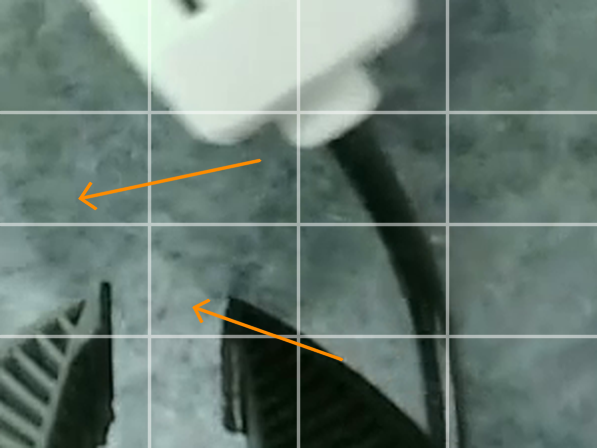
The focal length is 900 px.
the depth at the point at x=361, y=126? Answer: around 10.3 centimetres
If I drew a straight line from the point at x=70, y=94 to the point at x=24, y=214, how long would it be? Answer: around 1.6 centimetres
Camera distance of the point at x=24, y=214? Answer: around 10.9 centimetres
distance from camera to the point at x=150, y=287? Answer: around 11.4 centimetres
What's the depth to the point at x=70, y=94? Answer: around 10.3 centimetres
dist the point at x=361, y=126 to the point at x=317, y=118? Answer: around 0.8 centimetres
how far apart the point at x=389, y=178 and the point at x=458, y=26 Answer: around 1.9 centimetres
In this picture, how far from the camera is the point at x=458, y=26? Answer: around 10.6 centimetres
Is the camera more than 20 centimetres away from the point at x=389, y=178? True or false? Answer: false
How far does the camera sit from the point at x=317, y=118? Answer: around 9.6 centimetres
